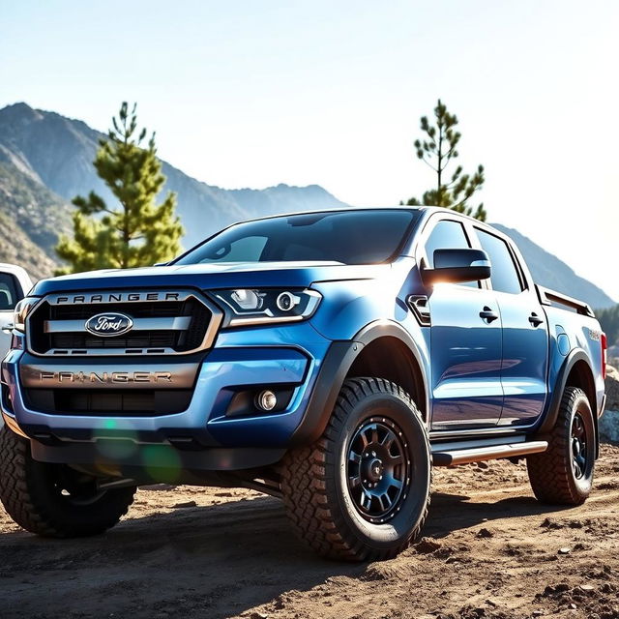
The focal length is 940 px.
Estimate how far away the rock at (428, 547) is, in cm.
491.8
